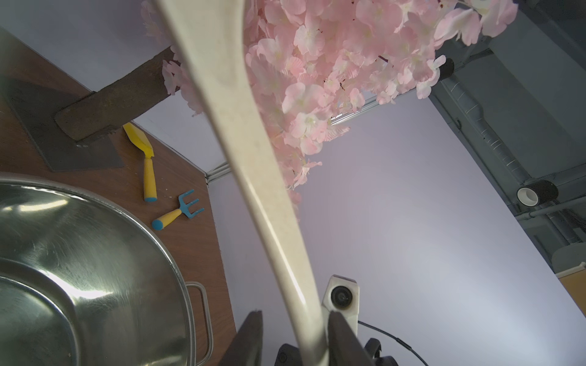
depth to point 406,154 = 0.729 m
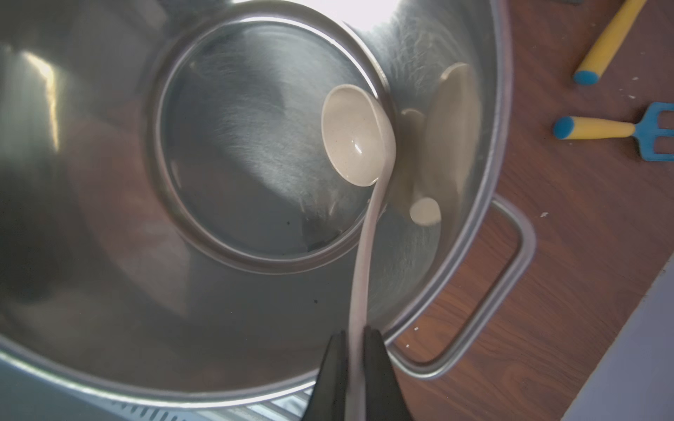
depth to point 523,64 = 0.278 m
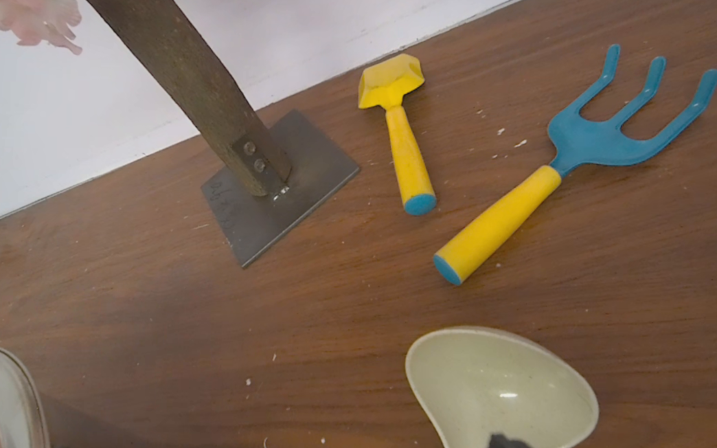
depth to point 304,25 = 0.508 m
